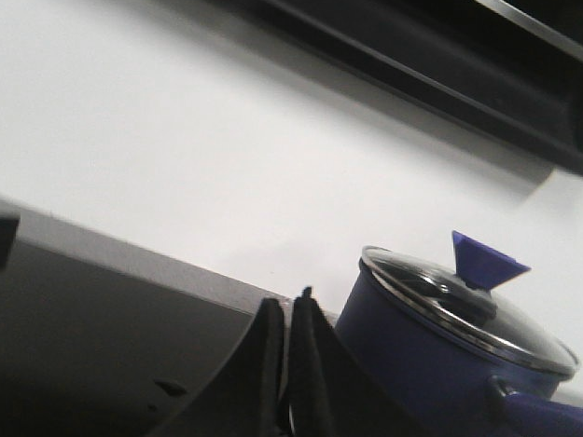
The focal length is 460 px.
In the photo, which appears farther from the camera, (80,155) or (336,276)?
(336,276)

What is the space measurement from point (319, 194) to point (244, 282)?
15.4 centimetres

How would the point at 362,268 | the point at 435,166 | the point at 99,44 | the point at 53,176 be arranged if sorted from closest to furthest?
the point at 362,268, the point at 99,44, the point at 53,176, the point at 435,166

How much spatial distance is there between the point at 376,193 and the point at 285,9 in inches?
10.11

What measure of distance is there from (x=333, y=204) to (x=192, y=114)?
0.694 feet

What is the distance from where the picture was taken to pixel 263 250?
0.611 metres

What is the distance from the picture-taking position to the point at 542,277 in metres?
0.662

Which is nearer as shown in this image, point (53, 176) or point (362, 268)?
point (362, 268)

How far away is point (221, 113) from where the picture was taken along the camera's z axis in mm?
558

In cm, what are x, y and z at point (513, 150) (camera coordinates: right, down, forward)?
(29.6, -9.1, 61.6)

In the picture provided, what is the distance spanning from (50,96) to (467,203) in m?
0.540

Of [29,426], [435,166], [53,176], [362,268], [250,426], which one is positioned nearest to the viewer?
[250,426]

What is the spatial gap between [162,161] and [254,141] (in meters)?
0.116

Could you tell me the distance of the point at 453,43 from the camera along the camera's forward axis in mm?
556

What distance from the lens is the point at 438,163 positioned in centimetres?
60.8

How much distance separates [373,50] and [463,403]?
37.1cm

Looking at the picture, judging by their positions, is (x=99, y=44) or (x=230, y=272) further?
(x=230, y=272)

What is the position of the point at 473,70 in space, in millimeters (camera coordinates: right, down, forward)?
(223, -182, 561)

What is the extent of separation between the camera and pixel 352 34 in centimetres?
50.3

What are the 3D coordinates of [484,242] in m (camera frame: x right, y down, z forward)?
(0.266, 0.033, 0.640)

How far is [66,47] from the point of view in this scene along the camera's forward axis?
0.520 meters

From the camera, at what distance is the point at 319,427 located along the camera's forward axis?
0.065 m

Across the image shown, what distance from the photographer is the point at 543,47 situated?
0.536m
